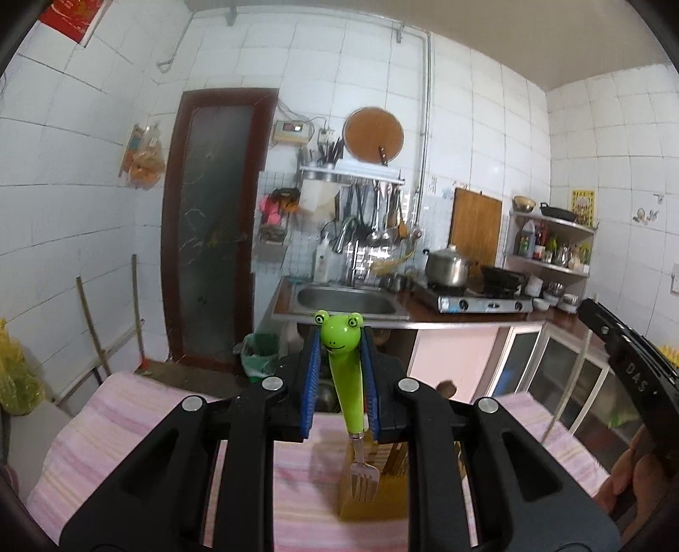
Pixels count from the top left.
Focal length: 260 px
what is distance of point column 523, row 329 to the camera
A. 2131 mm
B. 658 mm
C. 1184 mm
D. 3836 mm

C

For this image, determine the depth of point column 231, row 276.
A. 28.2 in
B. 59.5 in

B

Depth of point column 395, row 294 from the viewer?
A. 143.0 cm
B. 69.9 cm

A

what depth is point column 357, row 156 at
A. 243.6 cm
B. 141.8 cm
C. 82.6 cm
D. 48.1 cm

B

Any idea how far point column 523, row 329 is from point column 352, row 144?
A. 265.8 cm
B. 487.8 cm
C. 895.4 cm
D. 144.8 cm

D

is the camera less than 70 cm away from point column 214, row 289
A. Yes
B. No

B

